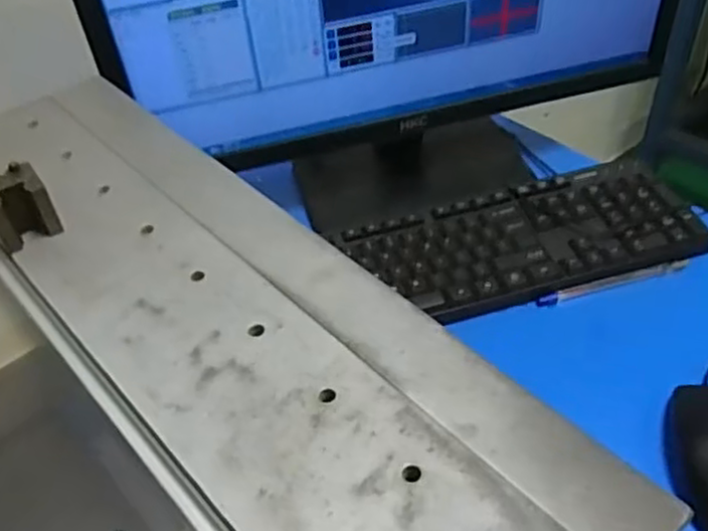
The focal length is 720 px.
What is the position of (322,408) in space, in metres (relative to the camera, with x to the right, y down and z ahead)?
(-0.013, 0.059, 0.299)

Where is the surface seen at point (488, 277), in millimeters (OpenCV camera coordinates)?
(111, 10, 597)

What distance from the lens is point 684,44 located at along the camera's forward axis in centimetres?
133.2

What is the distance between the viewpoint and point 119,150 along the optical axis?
1.449 ft

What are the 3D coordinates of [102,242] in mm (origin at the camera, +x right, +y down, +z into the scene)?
(-134, -12, 382)

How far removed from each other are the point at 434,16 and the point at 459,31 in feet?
0.090

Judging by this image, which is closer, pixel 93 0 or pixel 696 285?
pixel 93 0

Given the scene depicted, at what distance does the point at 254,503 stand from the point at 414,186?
1.727 ft

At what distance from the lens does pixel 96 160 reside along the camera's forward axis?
1.428 feet

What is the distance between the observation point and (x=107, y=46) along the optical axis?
21.48 inches

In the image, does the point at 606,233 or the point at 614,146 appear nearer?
the point at 606,233

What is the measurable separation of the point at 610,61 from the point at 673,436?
35.6cm

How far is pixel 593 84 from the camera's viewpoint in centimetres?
69.3

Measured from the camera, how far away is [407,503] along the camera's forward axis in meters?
0.267

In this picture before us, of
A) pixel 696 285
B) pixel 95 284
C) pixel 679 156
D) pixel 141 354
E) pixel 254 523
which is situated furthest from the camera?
pixel 679 156

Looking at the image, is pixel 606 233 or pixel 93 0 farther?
pixel 606 233

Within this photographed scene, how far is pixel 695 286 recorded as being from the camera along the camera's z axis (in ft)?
1.936

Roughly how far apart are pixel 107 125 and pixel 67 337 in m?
0.183

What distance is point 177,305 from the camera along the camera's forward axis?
34.7 cm

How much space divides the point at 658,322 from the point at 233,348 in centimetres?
38.7

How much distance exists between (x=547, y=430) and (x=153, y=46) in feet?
1.391

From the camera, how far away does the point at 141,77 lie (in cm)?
56.9

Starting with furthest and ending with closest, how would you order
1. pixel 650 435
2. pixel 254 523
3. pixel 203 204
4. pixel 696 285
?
pixel 696 285
pixel 650 435
pixel 203 204
pixel 254 523
